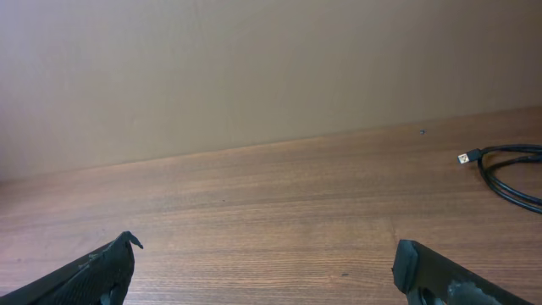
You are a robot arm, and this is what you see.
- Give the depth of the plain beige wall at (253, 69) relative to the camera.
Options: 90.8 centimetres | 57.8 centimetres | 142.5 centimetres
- 57.8 centimetres
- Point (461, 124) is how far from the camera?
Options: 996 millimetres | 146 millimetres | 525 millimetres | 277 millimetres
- 525 millimetres
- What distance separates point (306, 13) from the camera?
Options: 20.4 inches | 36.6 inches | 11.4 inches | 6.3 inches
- 20.4 inches
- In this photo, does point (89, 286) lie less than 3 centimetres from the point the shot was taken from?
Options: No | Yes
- No
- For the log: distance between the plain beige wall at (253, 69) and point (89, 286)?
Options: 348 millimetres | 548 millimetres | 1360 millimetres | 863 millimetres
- 548 millimetres
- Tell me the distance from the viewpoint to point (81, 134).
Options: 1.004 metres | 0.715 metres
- 0.715 metres
